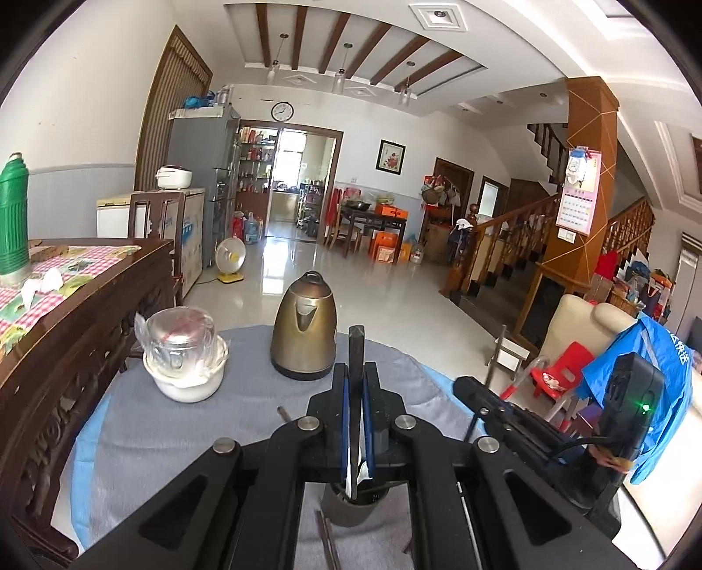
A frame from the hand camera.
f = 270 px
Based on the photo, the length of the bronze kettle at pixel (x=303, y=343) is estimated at 233 mm.
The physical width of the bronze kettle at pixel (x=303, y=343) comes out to 134 mm.
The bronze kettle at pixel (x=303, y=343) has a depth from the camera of 547 mm.
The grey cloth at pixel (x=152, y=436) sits 327 mm from the camera.
